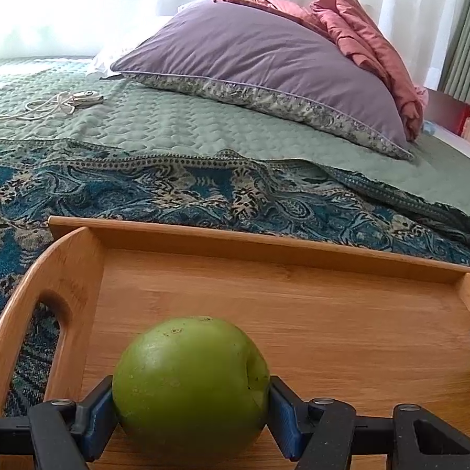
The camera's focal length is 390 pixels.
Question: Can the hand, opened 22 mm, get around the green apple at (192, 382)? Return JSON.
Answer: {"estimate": false}

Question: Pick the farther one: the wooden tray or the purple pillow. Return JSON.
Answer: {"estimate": "purple pillow"}

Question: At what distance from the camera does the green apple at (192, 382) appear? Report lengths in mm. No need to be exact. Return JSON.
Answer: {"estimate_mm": 116}

